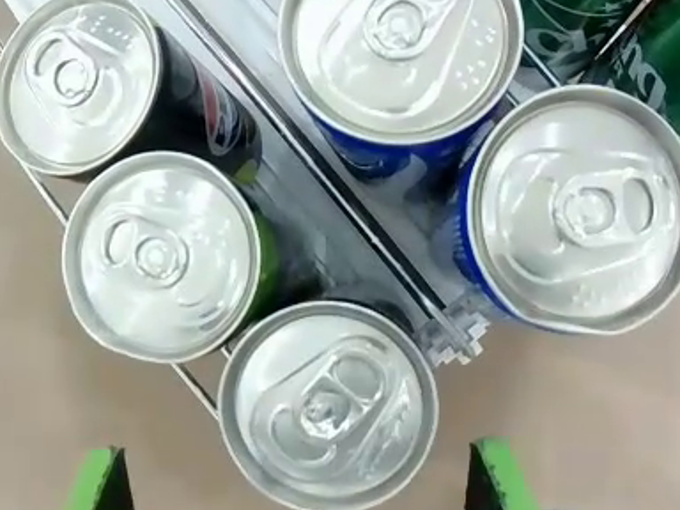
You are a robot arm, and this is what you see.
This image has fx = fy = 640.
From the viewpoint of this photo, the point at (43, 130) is 15.6 cm away.
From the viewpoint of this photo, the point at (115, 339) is 15.1 cm away.
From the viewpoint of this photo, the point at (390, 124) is 12.8 cm away.
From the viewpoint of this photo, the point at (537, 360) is 26.3 cm away.
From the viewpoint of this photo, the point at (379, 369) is 14.5 cm away.
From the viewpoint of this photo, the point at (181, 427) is 27.9 cm away.
